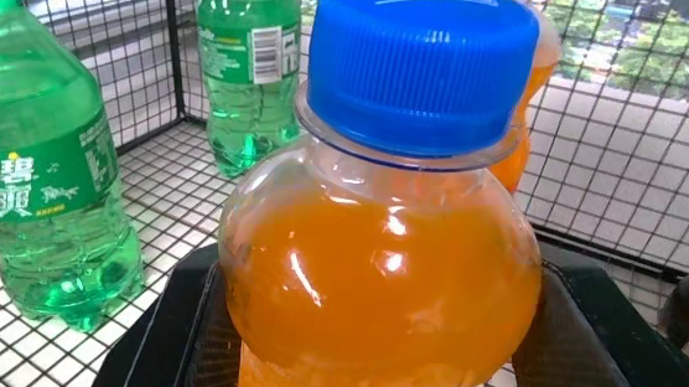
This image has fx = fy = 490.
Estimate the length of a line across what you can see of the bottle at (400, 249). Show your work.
Physical span ≈ 5.1 cm
Edges: (219, 249), (538, 249)
Apparent span = 538 − 219 = 319 px
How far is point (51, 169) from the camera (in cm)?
18.7
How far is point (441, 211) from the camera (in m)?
0.07
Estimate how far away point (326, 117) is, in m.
0.06
